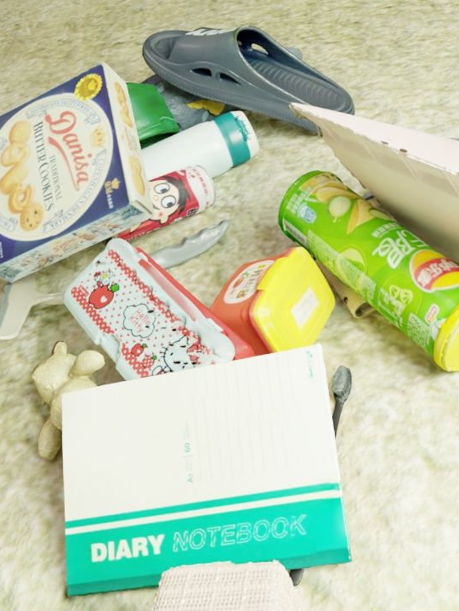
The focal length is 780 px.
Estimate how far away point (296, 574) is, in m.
0.566
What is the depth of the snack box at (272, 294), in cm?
67.3
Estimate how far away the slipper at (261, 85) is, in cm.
92.8
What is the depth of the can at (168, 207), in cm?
85.6
